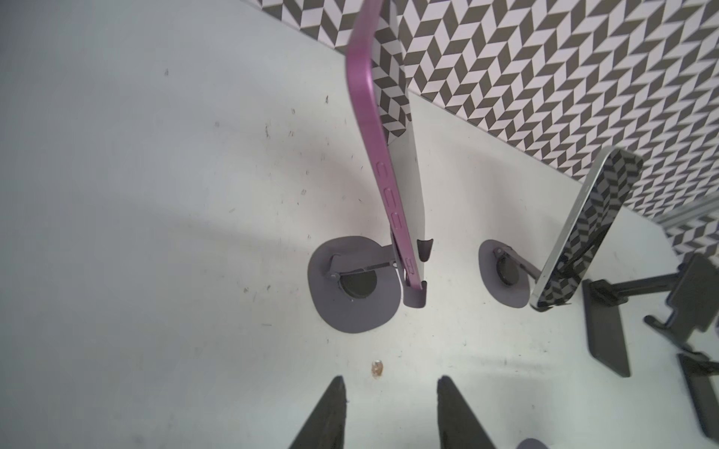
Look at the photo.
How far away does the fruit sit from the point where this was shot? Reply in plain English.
The camera can't see the fruit from here.
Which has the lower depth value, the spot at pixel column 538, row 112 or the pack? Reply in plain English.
I'd need a view that shows the pack, and this one doesn't.
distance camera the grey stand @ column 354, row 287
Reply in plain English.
Maybe 221 mm.
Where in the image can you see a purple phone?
column 373, row 148
